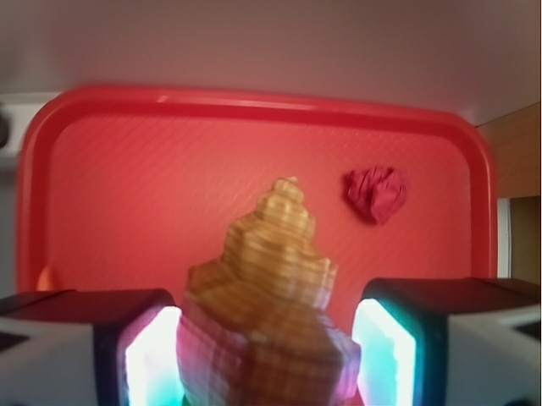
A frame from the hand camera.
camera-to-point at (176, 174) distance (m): 0.232
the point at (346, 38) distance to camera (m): 0.169
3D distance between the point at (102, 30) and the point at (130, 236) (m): 0.148
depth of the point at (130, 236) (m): 0.225
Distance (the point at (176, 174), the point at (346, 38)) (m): 0.159
